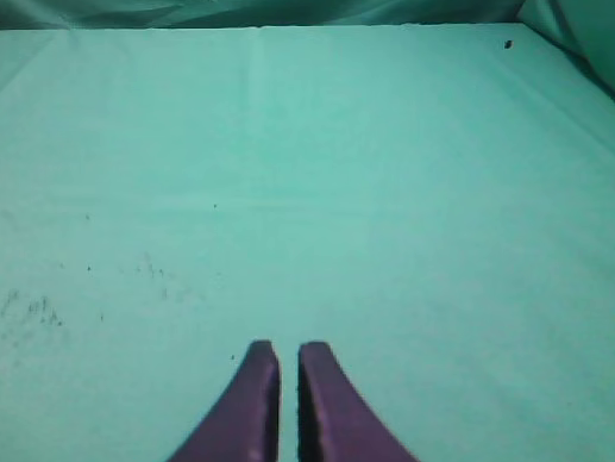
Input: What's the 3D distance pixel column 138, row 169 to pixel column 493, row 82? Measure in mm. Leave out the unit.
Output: 316
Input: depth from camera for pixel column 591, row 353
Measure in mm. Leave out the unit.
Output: 293
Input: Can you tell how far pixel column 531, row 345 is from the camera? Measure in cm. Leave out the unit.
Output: 29.7
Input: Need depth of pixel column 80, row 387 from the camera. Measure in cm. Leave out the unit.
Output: 28.1
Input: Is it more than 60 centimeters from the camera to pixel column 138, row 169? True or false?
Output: False.
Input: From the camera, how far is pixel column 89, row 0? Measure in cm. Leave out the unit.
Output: 67.3
